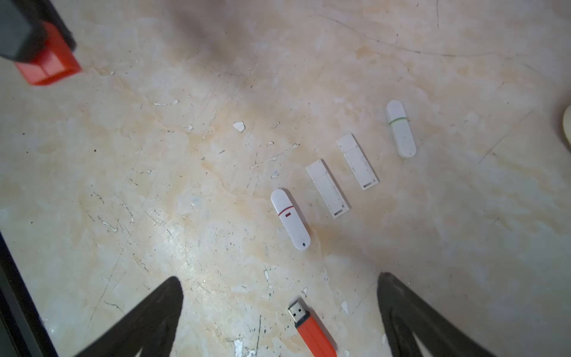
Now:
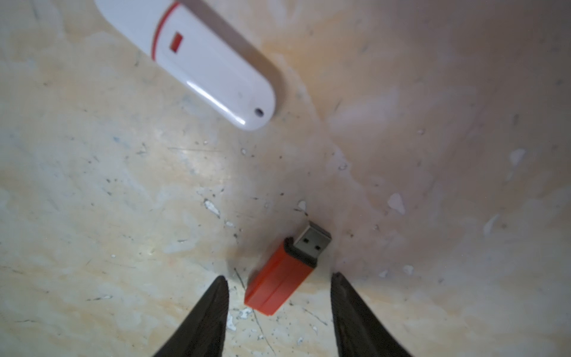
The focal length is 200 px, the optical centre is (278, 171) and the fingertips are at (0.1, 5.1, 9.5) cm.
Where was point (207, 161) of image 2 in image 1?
[275, 253]
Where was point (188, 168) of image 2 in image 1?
[265, 253]
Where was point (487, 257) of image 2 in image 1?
out of view
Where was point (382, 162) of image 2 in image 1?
[341, 283]
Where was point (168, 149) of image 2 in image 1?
[262, 242]
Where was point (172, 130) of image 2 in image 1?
[268, 235]
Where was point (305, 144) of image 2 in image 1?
[314, 263]
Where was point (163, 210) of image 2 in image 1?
[245, 267]
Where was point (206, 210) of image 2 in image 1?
[263, 275]
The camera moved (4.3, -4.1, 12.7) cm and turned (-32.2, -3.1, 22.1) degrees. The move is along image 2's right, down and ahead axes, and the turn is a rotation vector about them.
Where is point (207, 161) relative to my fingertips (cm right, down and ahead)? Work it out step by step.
In image 1: (275, 253)
Lens distortion: small
Corrected for the turn = (275, 253) rotated by (32.2, 3.1, -22.1) degrees = (294, 132)
Parallax in x = 294 − 207 = 87 px
Pixels from centre = 294 − 278 = 16 px
Depth = (focal length × move right − pixels from centre × move ahead) / parallax = (200 × 4.3 − 16 × 12.7) / 87 = (860 − 203.2) / 87 = 656.8 / 87 = 7.5 cm
Right of the camera = (x − centre x) × depth / focal length = (207 − 278) × 7.5 / 200 = -2.7 cm
Down from the camera = (y − centre y) × depth / focal length = (161 − 171) × 7.5 / 200 = -0.4 cm
Offset = (right, down, depth) − fingertips = (-2.7, -0.4, 7.5) − (0.1, 5.1, 9.5) = (-2.8, -5.5, -2.0) cm
Would closing now pinch that exact spot? no
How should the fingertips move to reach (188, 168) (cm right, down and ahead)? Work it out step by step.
In image 1: (265, 253)
Lens distortion: small
Corrected for the turn = (265, 253) rotated by (32.2, 3.1, -22.1) degrees = (285, 136)
Parallax in x = 285 − 188 = 97 px
Pixels from centre = 285 − 278 = 7 px
Depth = (focal length × move right − pixels from centre × move ahead) / parallax = (200 × 4.3 − 7 × 12.7) / 97 = (860 − 88.9) / 97 = 771.1 / 97 = 7.9 cm
Right of the camera = (x − centre x) × depth / focal length = (188 − 278) × 7.9 / 200 = -3.6 cm
Down from the camera = (y − centre y) × depth / focal length = (168 − 171) × 7.9 / 200 = -0.1 cm
Offset = (right, down, depth) − fingertips = (-3.6, -0.1, 7.9) − (0.1, 5.1, 9.5) = (-3.7, -5.2, -1.6) cm
Would closing now pinch that exact spot? no
